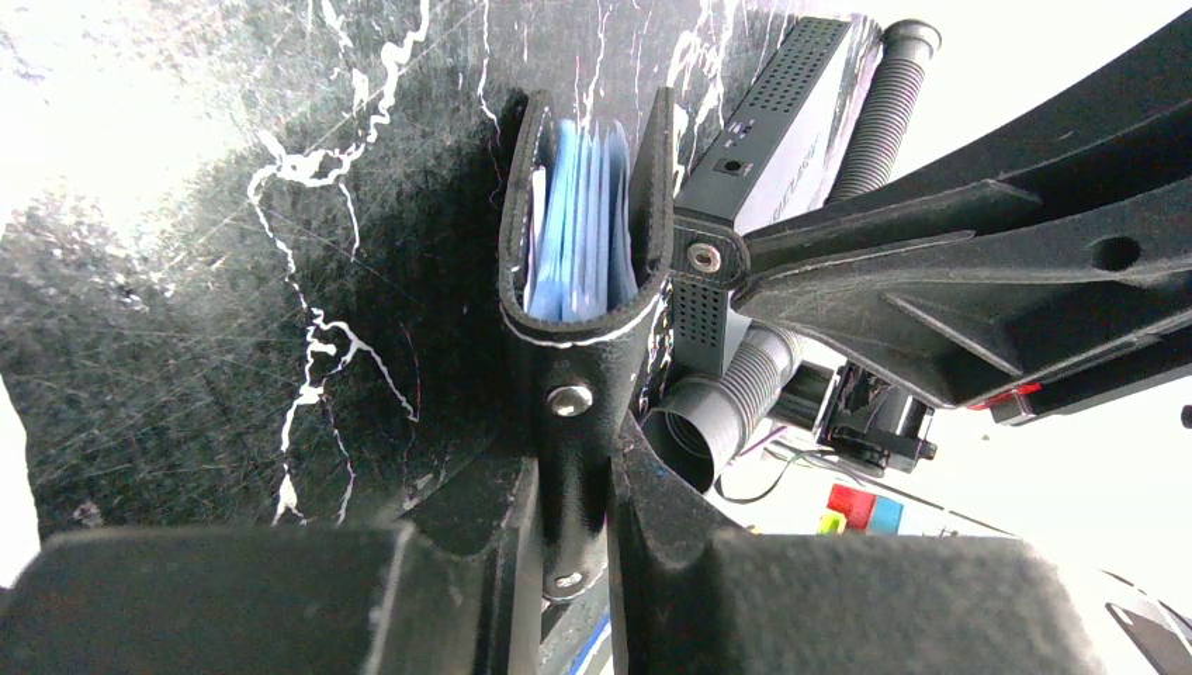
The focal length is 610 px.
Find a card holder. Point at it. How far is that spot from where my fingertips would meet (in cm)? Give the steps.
Where the fingertips would meet: at (575, 415), depth ~ 14.9 cm
Card holder: at (572, 359), depth ~ 8.6 cm
Forward = object depth - fingertip depth = 8.6 - 14.9 = -6.3 cm
Right of the fingertips ~ 0.1 cm
Down from the fingertips ~ -1.5 cm
Distance = sqrt(forward**2 + right**2 + down**2) = sqrt((-6.3)**2 + 0.1**2 + (-1.5)**2) = 6.5 cm
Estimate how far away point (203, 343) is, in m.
0.085
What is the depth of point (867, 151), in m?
0.546
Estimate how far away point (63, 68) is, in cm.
6.2
